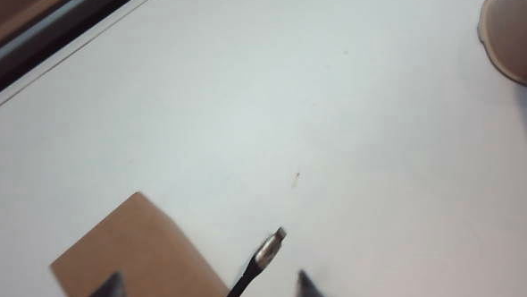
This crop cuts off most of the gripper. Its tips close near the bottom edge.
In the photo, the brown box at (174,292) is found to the left of the gripper.
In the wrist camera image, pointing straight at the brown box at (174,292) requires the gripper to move down.
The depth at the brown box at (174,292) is 9 inches.
